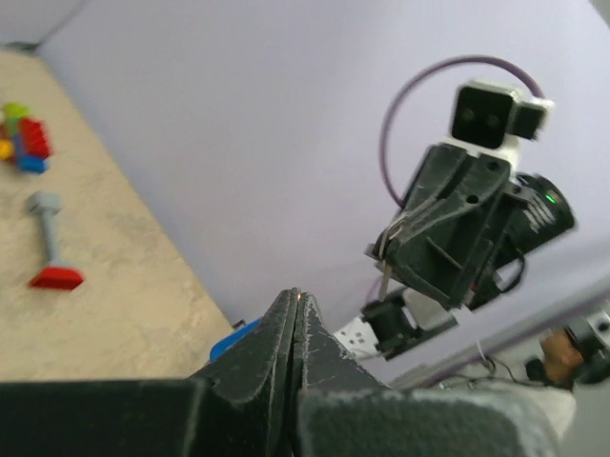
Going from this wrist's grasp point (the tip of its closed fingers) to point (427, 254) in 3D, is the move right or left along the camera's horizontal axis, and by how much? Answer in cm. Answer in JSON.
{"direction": "right", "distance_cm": 7.8}

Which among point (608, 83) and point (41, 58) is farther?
point (41, 58)

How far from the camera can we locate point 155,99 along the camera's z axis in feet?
2.84

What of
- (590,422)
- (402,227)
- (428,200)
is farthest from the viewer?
(590,422)

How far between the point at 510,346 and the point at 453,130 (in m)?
0.62

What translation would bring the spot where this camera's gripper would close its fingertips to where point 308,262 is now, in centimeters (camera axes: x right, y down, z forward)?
(1.0, 4.6, 71.5)

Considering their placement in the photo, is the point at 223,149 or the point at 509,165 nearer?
the point at 509,165

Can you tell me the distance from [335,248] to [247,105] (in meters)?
0.34

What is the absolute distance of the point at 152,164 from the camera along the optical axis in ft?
2.94

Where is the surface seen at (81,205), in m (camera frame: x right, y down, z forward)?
(-0.395, -0.041, 0.735)

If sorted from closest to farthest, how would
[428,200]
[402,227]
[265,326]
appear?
[265,326], [402,227], [428,200]

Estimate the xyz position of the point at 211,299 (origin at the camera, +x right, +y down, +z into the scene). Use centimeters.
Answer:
(-20.4, 15.5, 89.9)

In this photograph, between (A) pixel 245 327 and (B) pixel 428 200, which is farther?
(A) pixel 245 327

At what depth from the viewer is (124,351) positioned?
25.05 inches

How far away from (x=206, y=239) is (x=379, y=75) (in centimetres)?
49.3

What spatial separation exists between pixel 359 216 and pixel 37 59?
29.21 inches

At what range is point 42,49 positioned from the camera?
0.90 meters

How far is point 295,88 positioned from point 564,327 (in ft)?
2.23

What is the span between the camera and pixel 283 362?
86 mm

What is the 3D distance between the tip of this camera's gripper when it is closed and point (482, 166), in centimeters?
17.9

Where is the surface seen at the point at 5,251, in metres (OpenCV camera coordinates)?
(-0.409, 0.032, 0.569)

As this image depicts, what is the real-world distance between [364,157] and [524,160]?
0.29 metres

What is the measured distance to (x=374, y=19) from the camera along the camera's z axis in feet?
2.43

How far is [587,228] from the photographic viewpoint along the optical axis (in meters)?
0.72

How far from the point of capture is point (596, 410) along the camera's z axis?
2.37 metres

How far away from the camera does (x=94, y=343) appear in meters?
0.60

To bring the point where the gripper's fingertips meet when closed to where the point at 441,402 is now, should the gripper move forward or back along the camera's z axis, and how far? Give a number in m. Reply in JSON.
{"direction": "back", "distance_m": 0.116}
